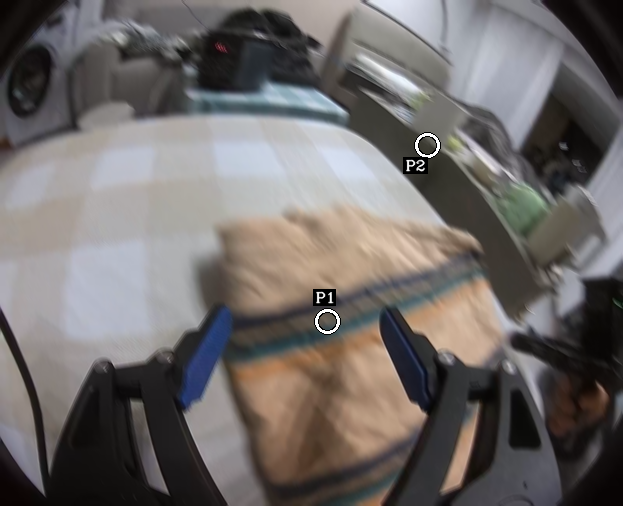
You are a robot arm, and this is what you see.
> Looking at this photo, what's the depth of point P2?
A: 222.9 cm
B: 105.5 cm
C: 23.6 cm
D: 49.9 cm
D
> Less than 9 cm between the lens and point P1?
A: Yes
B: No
B
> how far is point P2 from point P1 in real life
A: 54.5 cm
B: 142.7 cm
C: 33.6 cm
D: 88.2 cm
A
